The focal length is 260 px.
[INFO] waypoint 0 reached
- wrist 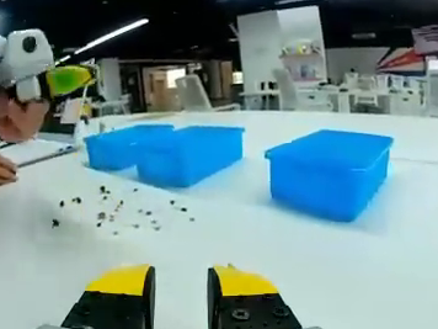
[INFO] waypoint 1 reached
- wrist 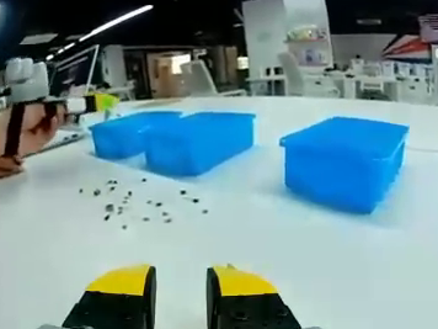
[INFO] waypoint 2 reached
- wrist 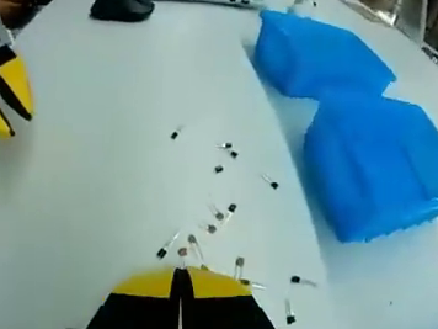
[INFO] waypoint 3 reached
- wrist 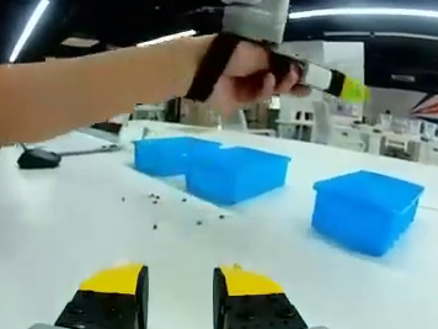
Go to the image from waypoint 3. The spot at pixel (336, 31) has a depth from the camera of 4200 mm.
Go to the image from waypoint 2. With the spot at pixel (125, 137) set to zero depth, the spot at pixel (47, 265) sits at -70 mm.
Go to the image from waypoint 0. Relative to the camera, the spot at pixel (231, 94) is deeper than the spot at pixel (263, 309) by 5062 mm.
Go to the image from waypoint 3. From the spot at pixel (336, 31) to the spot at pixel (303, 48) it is 807 mm.
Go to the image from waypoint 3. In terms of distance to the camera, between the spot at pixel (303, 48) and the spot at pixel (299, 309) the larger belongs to the spot at pixel (303, 48).
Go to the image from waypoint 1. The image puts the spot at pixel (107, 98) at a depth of 413 mm.
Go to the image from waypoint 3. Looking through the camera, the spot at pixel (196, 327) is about 150 mm away.
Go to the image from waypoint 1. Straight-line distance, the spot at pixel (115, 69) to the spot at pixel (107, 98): 4508 mm.
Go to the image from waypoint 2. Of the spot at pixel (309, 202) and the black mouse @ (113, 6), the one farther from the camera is the black mouse @ (113, 6).
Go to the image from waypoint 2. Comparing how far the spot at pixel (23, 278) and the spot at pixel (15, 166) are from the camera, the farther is the spot at pixel (15, 166).
